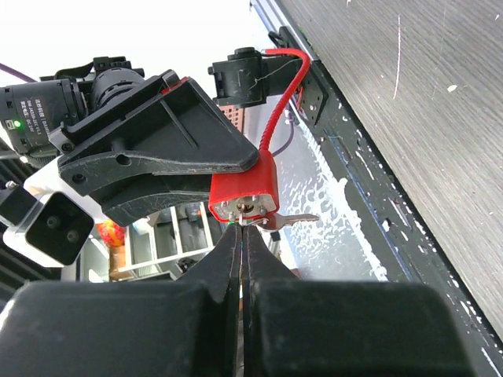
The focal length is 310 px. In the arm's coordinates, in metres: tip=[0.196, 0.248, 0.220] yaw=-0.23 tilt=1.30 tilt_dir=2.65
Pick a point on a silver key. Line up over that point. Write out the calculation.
Silver key: at (275, 223)
Going straight down, the gripper lands at: (274, 222)
Gap right in the picture ~ -0.002 m
Gap up in the picture ~ -0.001 m
Picture right, in the arm's axes = (cos(yaw), sin(yaw)) = (cos(-0.23), sin(-0.23)) = (0.974, -0.228)
Picture up, in the arm's axes = (-sin(yaw), cos(yaw)) = (0.228, 0.974)
Move = gap right * picture right + gap up * picture up = -0.002 * (0.974, -0.228) + (-0.001) * (0.228, 0.974) = (-0.002, -0.001) m
New position = tip + move = (0.196, 0.248) + (-0.002, -0.001) = (0.194, 0.247) m
Distance to move = sqrt((-0.002)**2 + (-0.001)**2) = 0.002 m
Lined up before the move (within 0.02 m)? 0.002 < 0.02, so yes
